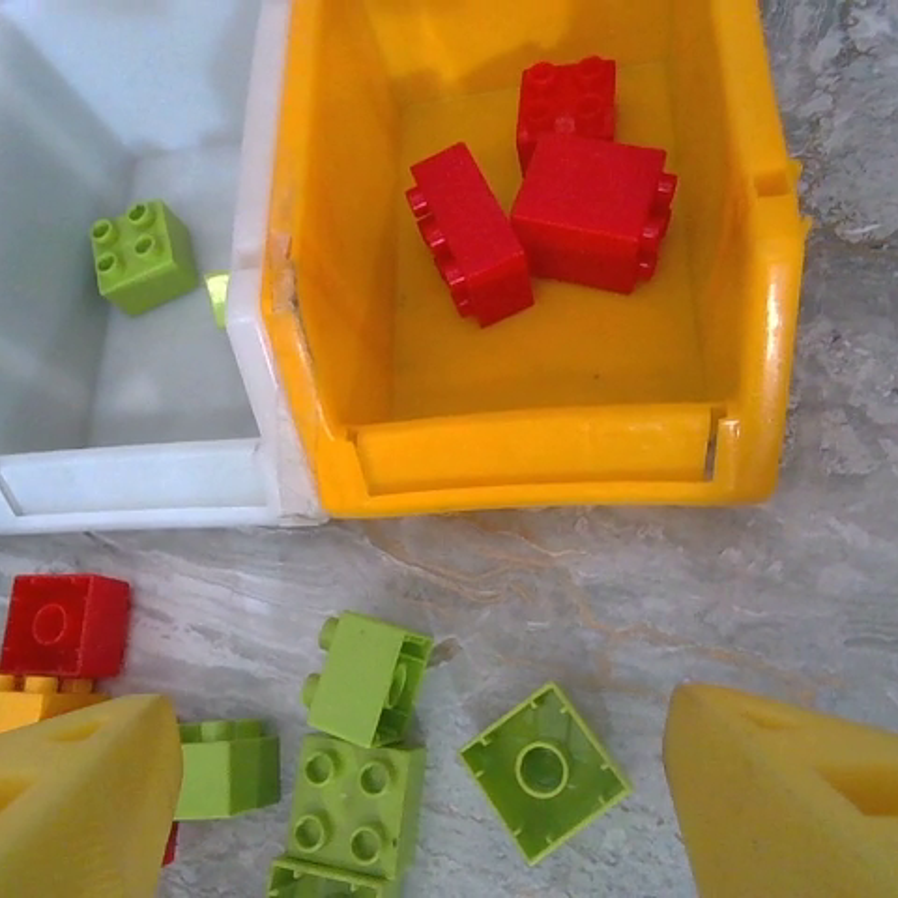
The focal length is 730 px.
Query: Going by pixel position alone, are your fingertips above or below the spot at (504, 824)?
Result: above
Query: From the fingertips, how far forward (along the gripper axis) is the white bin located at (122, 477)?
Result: 0.127 meters
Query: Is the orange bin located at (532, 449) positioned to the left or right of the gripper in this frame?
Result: right
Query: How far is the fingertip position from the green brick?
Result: 0.226 meters
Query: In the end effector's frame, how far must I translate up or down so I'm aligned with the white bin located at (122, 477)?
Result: 0.030 meters down
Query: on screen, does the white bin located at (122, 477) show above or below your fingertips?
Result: above
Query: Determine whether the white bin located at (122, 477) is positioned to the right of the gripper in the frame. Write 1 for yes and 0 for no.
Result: 0
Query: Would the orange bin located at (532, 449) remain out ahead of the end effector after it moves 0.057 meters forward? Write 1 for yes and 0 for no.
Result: 1
